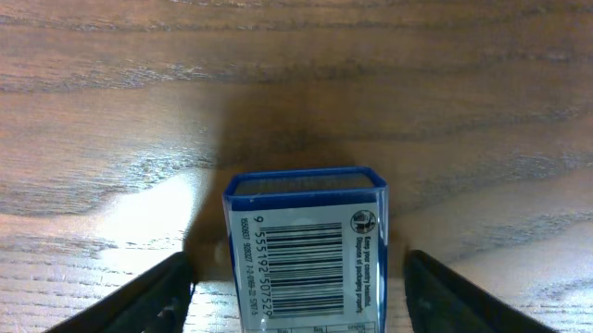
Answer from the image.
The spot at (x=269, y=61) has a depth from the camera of 8.3 centimeters.
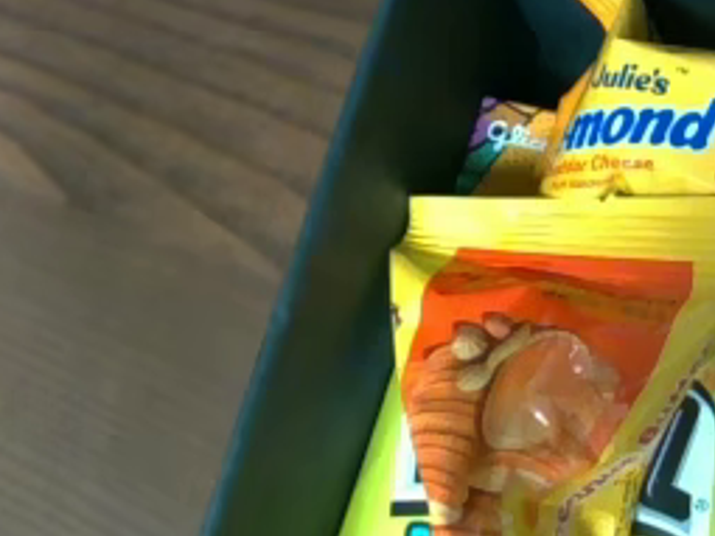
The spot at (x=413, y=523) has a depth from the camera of 17.6 centimeters.
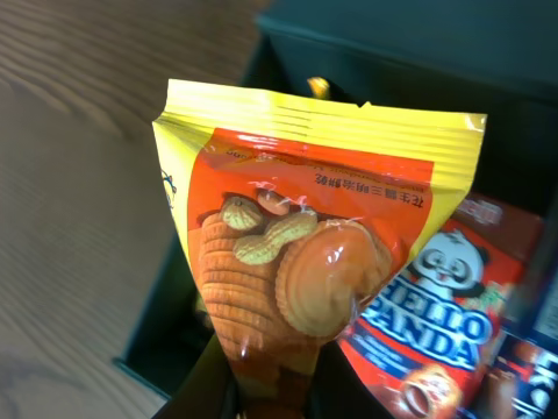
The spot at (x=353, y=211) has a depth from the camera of 7.0 centimeters.
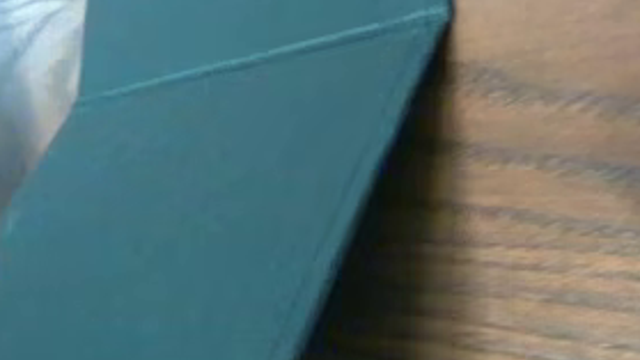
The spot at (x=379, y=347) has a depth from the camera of 17.7 centimeters.
